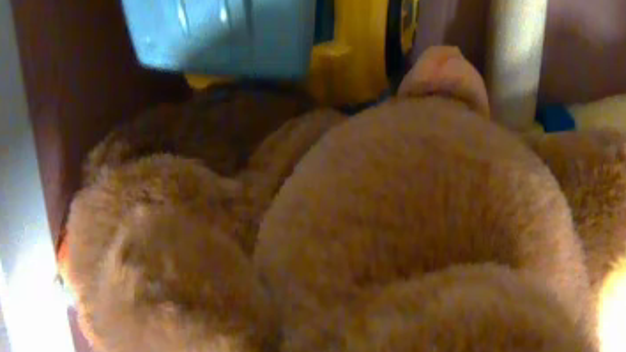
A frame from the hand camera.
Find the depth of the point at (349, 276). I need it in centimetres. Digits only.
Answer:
7.8
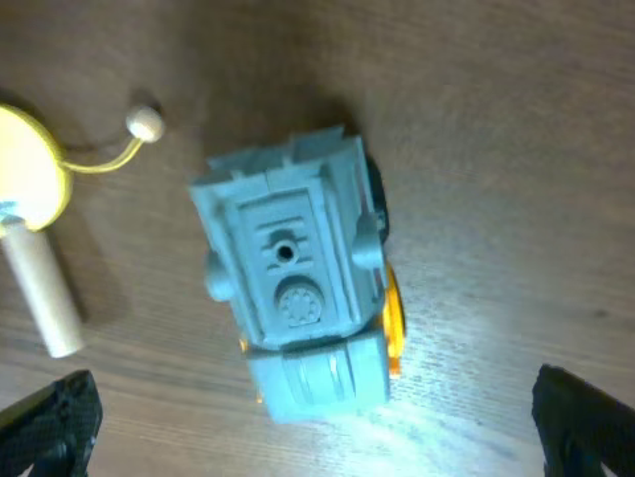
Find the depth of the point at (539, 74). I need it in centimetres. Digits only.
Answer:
16.2
